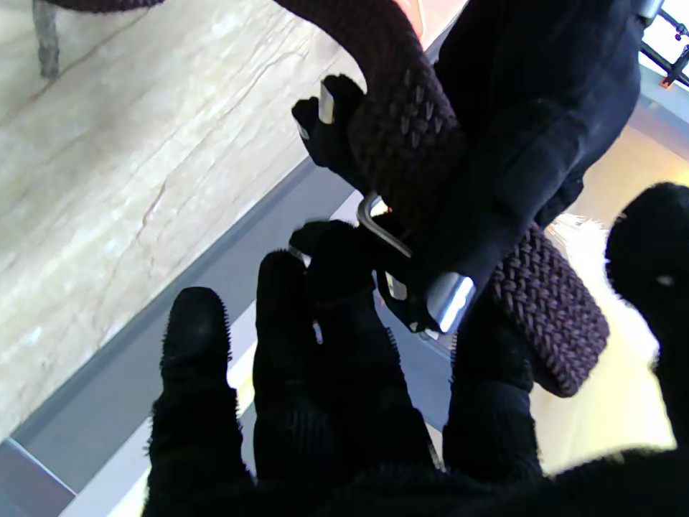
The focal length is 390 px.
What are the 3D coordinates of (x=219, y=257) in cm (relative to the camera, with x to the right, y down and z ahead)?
(-14.7, -0.1, 48.0)

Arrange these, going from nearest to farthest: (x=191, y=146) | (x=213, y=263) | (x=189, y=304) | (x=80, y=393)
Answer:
(x=189, y=304) < (x=191, y=146) < (x=80, y=393) < (x=213, y=263)

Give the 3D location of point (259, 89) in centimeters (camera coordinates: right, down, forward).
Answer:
(-7.0, -14.1, 33.4)

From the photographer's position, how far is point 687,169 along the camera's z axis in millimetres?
738

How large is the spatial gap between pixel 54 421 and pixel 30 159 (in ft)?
0.959

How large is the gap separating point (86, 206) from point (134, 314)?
0.677ft

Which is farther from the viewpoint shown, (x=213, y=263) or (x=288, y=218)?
(x=288, y=218)

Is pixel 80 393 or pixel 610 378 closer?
pixel 80 393

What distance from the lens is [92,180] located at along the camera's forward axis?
0.796 ft

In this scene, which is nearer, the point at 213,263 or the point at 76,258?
the point at 76,258

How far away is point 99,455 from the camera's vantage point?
0.370 meters

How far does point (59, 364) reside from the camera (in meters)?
0.361

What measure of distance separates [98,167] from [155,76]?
0.063 meters

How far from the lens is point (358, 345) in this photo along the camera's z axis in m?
0.107

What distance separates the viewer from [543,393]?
0.452 m

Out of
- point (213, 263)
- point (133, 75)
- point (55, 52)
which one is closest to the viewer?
point (55, 52)

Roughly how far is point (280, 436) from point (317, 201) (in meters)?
0.470

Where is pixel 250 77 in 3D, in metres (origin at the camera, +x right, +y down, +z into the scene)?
(-0.072, -0.140, 0.311)

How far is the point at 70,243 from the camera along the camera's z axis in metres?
0.266

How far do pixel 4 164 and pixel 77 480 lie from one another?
11.91 inches

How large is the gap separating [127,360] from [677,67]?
114.8 centimetres

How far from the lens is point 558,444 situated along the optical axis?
0.429 metres

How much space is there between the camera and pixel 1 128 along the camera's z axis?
0.578ft
